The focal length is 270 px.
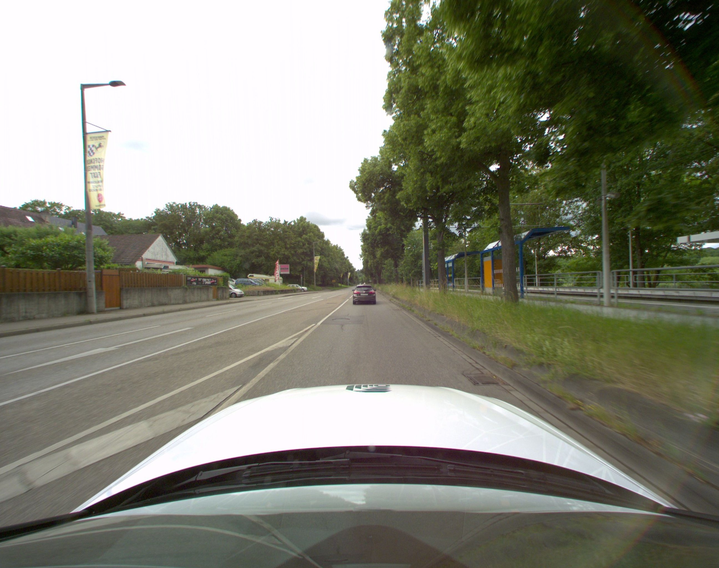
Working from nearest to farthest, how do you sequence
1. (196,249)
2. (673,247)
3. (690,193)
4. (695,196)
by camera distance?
(690,193) < (695,196) < (673,247) < (196,249)

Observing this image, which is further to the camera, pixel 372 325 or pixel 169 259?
pixel 169 259

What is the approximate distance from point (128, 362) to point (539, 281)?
3390 centimetres

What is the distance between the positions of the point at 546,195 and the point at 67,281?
19066 millimetres

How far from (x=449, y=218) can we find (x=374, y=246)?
22703 mm

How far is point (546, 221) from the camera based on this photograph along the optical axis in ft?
82.9

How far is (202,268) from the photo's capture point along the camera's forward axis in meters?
52.0

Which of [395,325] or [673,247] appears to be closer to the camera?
[395,325]

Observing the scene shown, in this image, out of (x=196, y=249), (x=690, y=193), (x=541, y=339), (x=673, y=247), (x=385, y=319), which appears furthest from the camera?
(x=196, y=249)

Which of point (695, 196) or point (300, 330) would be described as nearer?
point (300, 330)

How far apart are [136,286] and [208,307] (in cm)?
405

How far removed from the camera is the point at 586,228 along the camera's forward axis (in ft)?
69.1

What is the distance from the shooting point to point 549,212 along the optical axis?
990 inches

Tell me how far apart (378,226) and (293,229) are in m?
37.9

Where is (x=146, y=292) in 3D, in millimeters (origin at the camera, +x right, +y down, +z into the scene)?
(-13614, 593, 16764)

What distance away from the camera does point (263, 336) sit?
8034mm

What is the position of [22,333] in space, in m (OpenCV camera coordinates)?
(-10.77, 1.59, 8.47)

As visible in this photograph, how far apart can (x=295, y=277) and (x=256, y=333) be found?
6803 cm

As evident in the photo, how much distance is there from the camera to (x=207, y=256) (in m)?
58.5

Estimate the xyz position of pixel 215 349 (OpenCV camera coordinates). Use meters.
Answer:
(-3.46, 1.55, 6.25)

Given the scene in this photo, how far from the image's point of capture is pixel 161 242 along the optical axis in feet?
130

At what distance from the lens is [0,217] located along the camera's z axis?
37760 millimetres

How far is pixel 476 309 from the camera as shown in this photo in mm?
7603
